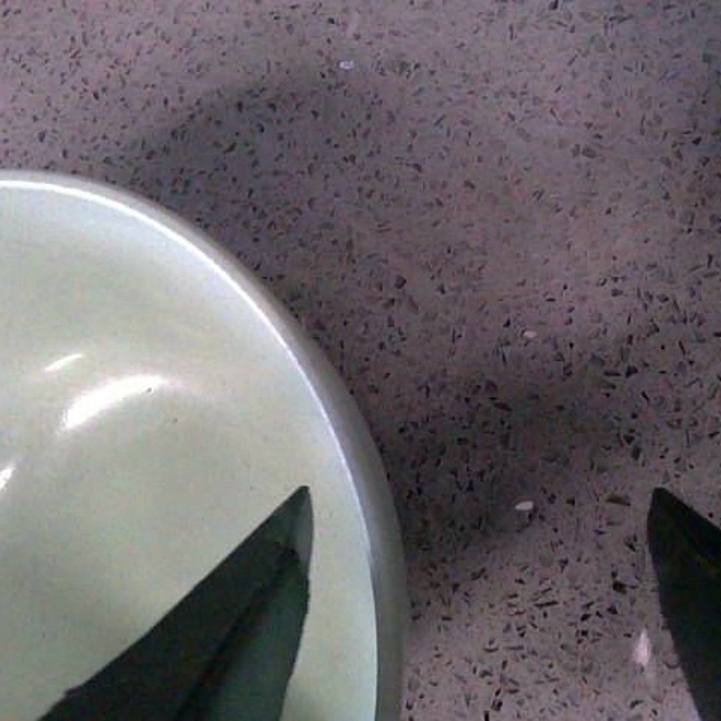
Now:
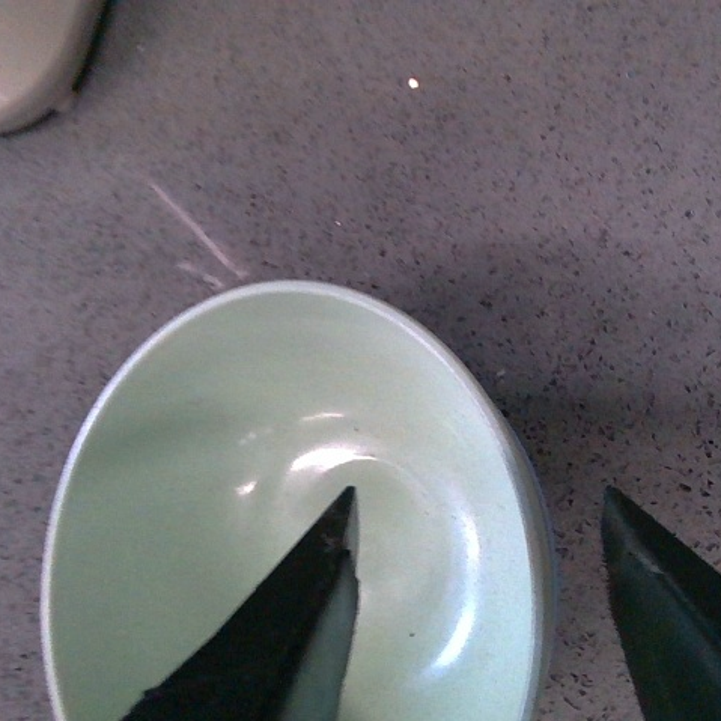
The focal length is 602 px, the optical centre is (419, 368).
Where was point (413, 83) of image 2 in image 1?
out of view
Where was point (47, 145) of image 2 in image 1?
out of view
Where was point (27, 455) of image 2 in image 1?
out of view
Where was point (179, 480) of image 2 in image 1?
out of view
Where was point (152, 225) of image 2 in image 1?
out of view
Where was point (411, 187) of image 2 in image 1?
out of view
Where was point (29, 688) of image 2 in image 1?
out of view
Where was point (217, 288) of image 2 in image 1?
out of view
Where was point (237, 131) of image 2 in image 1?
out of view
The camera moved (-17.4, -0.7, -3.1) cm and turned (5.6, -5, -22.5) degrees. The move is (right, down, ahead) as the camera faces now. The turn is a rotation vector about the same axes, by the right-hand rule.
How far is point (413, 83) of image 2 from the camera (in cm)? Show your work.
Same point in image 1: out of view, so can't triangulate
Estimated depth ≈ 24.6 cm
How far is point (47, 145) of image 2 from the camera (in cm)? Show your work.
Same point in image 1: out of view, so can't triangulate
Estimated depth ≈ 28.6 cm
